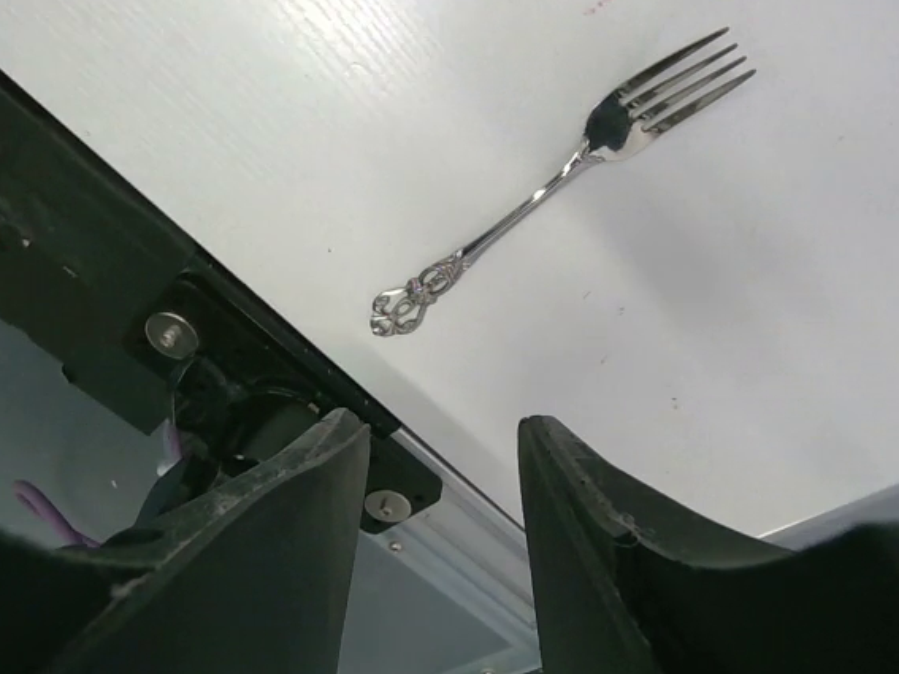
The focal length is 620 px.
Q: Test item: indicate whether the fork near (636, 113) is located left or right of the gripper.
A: right
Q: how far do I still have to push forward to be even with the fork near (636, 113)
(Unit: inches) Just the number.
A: 5.9
